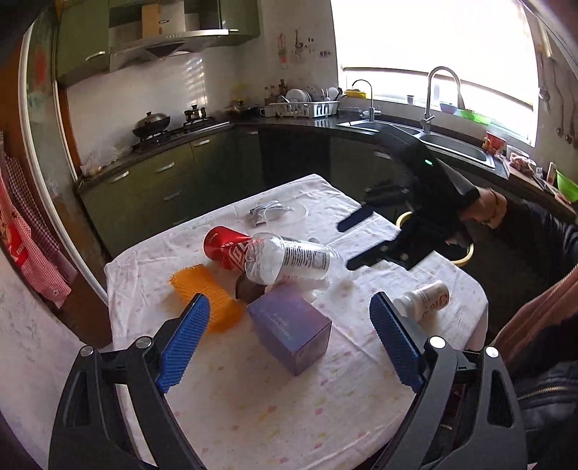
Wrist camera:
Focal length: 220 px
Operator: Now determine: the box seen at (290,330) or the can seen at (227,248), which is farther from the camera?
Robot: The can.
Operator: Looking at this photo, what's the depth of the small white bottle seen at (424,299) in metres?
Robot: ~0.248 meters.
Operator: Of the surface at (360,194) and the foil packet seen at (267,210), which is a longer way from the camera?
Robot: The surface at (360,194).
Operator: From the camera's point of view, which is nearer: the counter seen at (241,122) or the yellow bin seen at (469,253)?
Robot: The yellow bin.
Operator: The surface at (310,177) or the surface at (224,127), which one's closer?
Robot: The surface at (310,177).
